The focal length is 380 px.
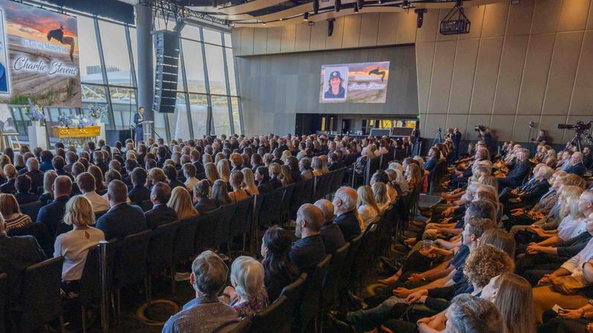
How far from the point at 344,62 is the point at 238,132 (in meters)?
6.56

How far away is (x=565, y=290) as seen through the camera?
3461mm

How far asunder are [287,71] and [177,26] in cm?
746

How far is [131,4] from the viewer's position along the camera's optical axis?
1217 cm

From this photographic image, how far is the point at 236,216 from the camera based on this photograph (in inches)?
191

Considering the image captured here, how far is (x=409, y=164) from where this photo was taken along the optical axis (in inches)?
277

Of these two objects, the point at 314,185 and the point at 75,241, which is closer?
the point at 75,241

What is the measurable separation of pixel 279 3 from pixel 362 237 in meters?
12.2

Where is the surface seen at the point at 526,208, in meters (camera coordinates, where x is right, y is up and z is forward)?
(3.61, -0.71, 6.88)

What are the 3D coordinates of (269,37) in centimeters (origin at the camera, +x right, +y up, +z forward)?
(-156, 661, 1984)

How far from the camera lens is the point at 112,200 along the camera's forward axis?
3.58m

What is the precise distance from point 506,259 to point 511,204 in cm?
507

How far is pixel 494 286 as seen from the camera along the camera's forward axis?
2.43m

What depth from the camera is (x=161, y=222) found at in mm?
3796

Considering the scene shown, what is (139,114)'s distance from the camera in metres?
12.2

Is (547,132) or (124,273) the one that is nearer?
(124,273)

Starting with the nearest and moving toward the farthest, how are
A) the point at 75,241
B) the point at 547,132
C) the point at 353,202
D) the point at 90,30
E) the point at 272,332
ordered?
the point at 272,332 < the point at 75,241 < the point at 353,202 < the point at 90,30 < the point at 547,132

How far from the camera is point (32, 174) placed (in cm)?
524

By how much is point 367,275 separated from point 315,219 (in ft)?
6.50

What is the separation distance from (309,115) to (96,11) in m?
12.7

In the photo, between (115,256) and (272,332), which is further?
(115,256)

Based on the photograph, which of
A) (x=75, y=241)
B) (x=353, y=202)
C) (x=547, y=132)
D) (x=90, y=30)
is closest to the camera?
(x=75, y=241)

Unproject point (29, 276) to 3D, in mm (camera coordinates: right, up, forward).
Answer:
(-1816, -745, 2279)
